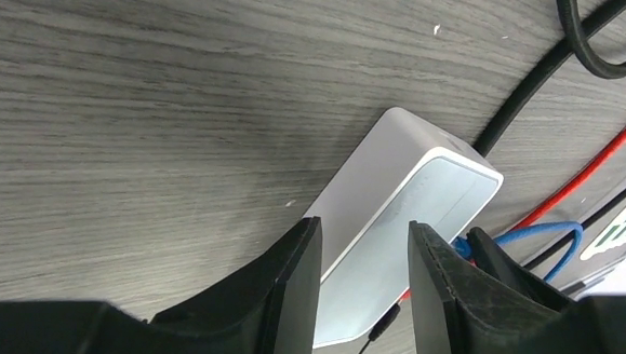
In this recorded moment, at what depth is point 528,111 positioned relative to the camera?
0.205 meters

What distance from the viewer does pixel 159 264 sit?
0.147 m

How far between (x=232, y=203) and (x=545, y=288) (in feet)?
0.554

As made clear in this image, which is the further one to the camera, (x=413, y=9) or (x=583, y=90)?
(x=583, y=90)

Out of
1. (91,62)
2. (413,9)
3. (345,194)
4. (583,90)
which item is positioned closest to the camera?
(91,62)

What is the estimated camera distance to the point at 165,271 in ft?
0.493

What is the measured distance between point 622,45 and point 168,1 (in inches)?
8.49

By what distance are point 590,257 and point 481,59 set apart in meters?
0.540

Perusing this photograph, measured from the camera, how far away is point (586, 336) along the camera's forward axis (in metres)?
0.032

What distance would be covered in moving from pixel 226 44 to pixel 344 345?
22.8 cm

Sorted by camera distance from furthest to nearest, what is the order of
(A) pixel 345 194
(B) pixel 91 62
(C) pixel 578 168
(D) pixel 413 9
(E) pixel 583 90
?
(C) pixel 578 168 > (E) pixel 583 90 > (A) pixel 345 194 > (D) pixel 413 9 > (B) pixel 91 62

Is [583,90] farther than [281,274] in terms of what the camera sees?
Yes

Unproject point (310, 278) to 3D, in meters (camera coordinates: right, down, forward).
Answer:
(0.000, 0.026, 0.119)

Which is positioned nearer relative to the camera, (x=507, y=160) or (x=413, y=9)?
(x=413, y=9)

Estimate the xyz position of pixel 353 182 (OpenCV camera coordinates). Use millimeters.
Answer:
(13, 2, 151)

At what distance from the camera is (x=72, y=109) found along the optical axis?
10.0cm

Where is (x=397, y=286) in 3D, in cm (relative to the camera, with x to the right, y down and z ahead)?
(3.4, 4.4, 18.4)

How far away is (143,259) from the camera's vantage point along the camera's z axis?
0.141 metres

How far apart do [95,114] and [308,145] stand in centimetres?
6.0

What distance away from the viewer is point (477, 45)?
0.499 feet

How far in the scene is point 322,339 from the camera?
177 mm

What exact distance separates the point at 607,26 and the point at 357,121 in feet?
0.435

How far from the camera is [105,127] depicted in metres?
0.106
